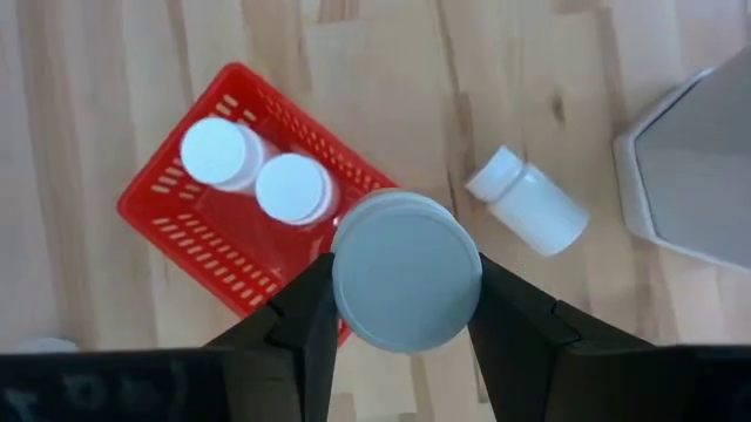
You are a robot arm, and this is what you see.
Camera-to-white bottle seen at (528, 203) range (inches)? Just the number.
9.1

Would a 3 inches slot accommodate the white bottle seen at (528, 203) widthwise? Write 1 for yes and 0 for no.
1

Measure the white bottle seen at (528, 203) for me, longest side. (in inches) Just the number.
2.8

